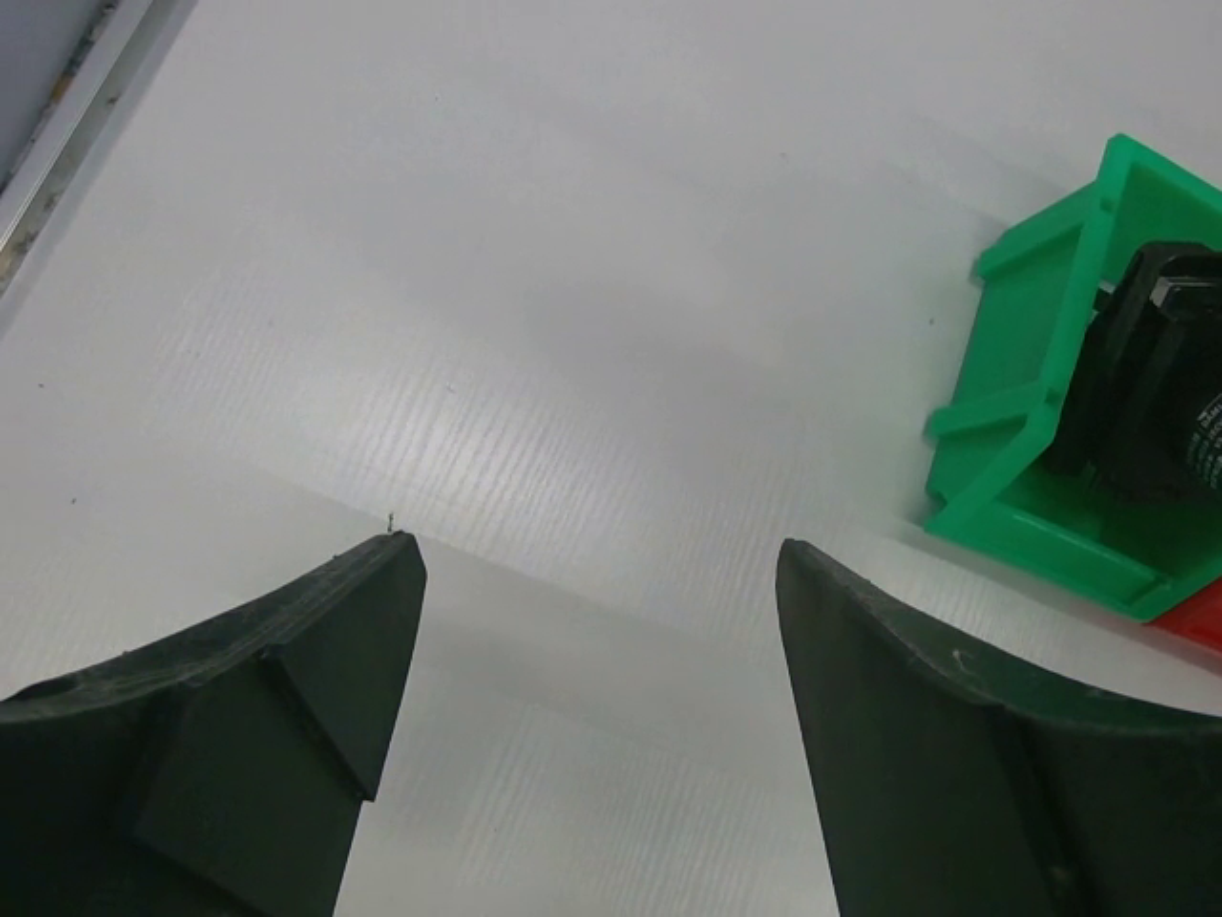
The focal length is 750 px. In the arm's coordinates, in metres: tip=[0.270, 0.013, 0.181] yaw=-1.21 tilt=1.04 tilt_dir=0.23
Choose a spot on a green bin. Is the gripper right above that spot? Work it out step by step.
Green bin: pixel (1138, 558)
Spot straight below the gripper: (524, 558)
Gap right in the image: about 0.285 m
Gap up in the image: about 0.002 m
Image right, in the arm's axes = (cos(yaw), sin(yaw)) = (cos(-1.21), sin(-1.21)) = (0.353, -0.936)
Image up, in the arm's axes = (-sin(yaw), cos(yaw)) = (0.936, 0.353)
Move = gap right * image right + gap up * image up = 0.285 * (0.353, -0.936) + 0.002 * (0.936, 0.353) = (0.102, -0.266) m
Target = tip + move = (0.270, 0.013) + (0.102, -0.266) = (0.372, -0.253) m
Distance to move = sqrt(0.102^2 + (-0.266)^2) = 0.285 m
Lined up (within 0.02 m)? 0.285 >= 0.02, so no
